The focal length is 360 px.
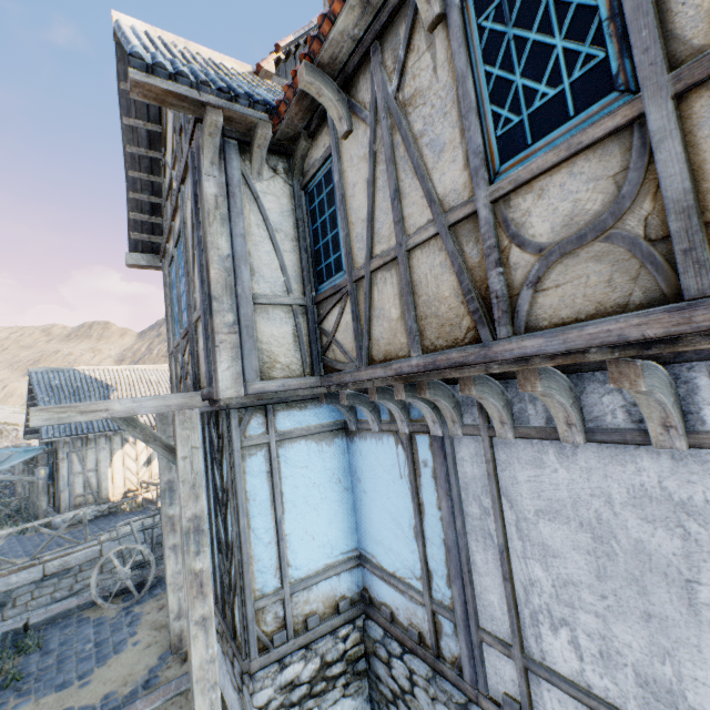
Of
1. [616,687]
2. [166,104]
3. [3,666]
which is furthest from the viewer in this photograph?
[3,666]

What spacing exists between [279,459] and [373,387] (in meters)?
1.64

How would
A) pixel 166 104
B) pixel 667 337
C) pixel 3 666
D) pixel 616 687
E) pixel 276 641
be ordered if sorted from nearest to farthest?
pixel 667 337 < pixel 616 687 < pixel 166 104 < pixel 276 641 < pixel 3 666

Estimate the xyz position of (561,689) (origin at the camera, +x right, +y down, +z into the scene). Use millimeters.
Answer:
(1491, 2411, 2559)

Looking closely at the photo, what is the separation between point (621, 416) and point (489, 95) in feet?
7.05

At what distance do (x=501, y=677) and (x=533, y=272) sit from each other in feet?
11.0

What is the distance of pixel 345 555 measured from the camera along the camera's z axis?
4.70 metres

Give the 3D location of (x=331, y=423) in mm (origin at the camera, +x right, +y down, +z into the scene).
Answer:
(-326, 933, 4855)

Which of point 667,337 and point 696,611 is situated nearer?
point 667,337

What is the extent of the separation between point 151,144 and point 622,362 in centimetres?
778

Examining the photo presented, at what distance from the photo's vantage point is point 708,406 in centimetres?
188

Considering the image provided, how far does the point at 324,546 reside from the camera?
4555 millimetres

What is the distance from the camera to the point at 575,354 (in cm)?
196

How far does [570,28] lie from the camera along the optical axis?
180 cm

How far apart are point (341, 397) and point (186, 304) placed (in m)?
2.47

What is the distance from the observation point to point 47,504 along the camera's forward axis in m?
14.1

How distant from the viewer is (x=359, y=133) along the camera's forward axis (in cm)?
335

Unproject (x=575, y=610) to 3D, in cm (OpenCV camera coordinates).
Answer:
(154, 179, 249)

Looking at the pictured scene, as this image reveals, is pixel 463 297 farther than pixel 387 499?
No

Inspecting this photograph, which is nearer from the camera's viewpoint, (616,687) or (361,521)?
(616,687)

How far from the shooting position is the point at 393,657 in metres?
3.97

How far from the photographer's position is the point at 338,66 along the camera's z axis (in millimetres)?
3314

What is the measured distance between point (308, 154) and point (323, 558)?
4.98m
